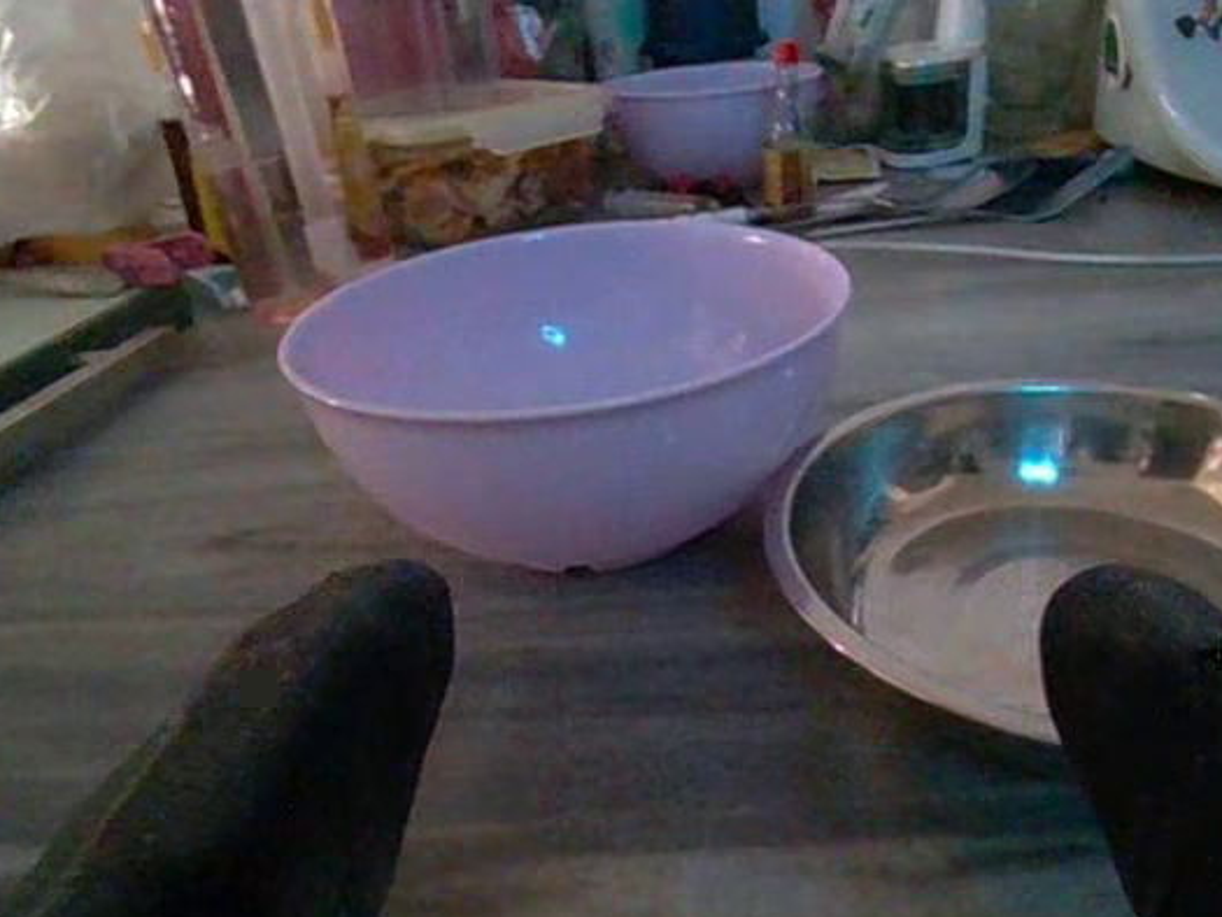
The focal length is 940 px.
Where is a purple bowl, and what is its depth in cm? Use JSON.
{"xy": [566, 385], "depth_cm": 31.5}
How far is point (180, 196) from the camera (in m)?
0.538
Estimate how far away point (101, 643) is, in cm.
25.4
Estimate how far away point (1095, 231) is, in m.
0.489
